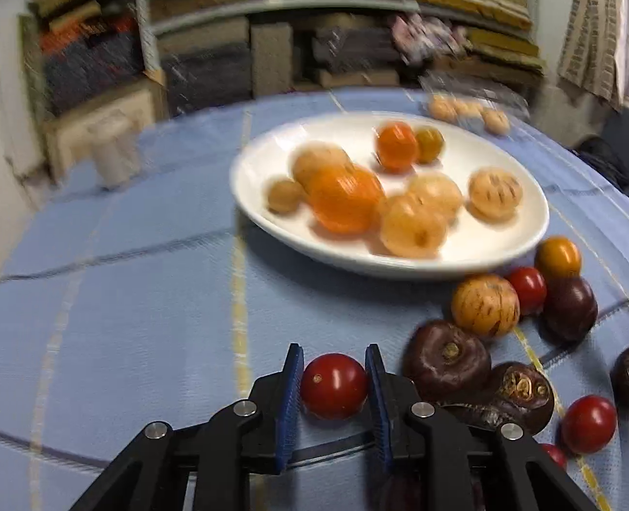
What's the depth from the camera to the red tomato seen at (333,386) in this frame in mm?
101
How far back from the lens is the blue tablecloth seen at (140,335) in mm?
157
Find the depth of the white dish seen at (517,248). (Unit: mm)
138
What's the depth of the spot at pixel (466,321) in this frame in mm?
129
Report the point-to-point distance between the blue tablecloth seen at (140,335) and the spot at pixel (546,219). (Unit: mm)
276
